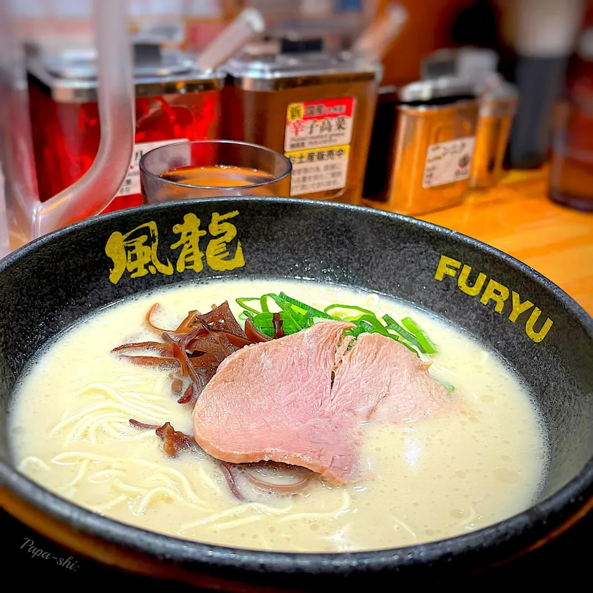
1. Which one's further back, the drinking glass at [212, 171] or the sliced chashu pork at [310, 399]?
The drinking glass.
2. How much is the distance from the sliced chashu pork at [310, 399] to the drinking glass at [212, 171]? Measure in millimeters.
136 mm.
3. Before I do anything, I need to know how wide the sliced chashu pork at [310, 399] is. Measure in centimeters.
6 cm.
